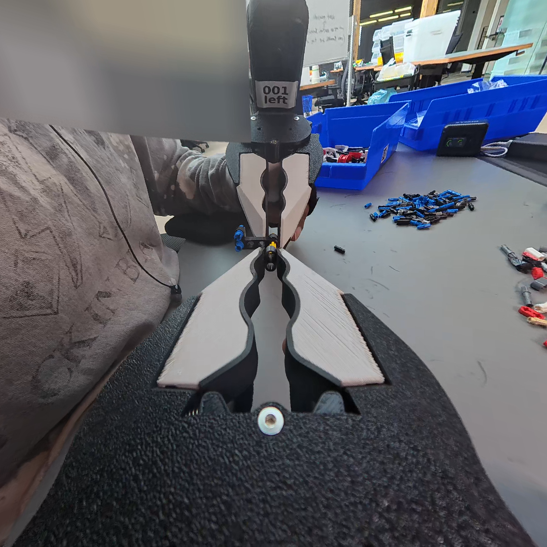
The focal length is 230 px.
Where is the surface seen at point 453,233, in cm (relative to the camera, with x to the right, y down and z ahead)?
(23.5, -5.2, 30.0)

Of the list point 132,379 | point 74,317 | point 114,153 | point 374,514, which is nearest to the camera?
point 374,514

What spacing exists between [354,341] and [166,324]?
6.5 cm

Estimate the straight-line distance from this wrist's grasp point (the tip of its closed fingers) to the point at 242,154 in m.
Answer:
0.120

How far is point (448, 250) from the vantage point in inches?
10.93

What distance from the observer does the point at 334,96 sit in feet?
11.475

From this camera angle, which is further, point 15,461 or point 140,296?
point 140,296

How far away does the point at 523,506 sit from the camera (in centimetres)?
12.0

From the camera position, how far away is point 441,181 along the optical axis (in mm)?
419

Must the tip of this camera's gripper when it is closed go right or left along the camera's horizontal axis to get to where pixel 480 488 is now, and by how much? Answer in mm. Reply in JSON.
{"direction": "right", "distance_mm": 41}

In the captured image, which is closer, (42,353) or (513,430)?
(513,430)

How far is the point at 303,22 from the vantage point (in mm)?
163

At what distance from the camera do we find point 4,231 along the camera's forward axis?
15.9 cm

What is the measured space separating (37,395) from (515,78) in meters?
1.010

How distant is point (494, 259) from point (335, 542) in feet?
1.071

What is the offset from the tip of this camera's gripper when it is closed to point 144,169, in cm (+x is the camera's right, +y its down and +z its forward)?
(-20.7, -15.3, 21.5)

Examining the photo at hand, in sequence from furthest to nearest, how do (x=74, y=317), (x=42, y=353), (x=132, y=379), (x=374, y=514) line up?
(x=74, y=317)
(x=42, y=353)
(x=132, y=379)
(x=374, y=514)

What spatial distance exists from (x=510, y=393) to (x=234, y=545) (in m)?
0.212

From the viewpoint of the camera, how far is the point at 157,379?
64 mm

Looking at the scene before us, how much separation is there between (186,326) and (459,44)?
25.184 ft

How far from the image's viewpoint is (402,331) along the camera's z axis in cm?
20.6

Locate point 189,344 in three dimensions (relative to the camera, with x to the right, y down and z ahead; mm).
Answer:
(-27, 23, 74)

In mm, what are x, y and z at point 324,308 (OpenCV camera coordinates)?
(20, 14, 89)

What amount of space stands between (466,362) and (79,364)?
30.7 cm

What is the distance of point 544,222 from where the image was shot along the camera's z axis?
290 mm

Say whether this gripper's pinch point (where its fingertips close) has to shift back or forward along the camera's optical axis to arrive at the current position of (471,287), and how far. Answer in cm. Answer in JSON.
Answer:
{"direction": "forward", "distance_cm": 7.8}
